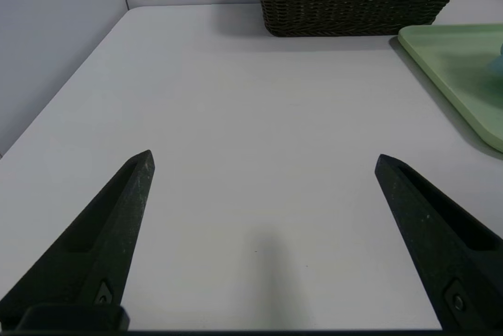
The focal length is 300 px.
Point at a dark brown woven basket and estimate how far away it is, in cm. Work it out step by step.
Location: (295, 17)
Endpoints: (263, 18), (435, 18)
Size in the image = 435 - 263 = 172 px
True size: about 23.8 cm
Depth = focal length * true size / size in the image = 300 * 23.8 / 172 = 41.5 cm
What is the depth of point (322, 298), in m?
0.172
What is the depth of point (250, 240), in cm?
20.0
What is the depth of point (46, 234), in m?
0.209
